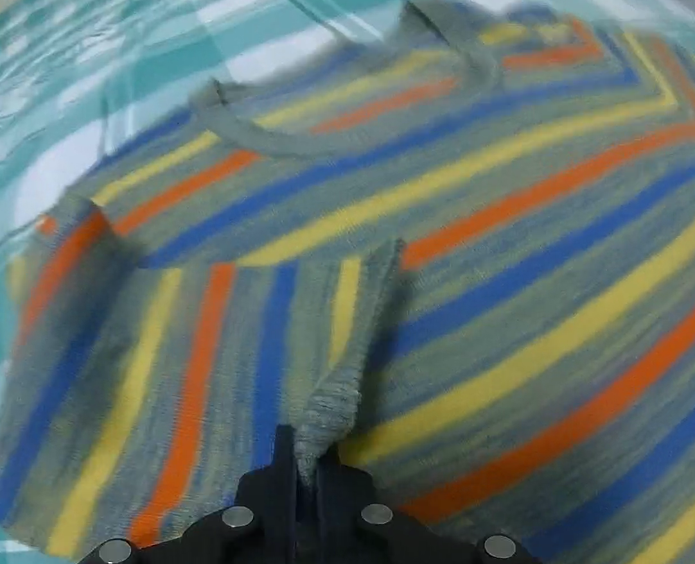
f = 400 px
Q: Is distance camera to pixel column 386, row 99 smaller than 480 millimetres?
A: yes
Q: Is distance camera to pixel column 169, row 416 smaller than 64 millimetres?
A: no
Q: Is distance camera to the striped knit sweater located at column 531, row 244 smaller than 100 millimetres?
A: no
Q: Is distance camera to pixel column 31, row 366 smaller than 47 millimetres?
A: no
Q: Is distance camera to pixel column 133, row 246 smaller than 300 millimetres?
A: yes
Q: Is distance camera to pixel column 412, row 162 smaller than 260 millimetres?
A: yes
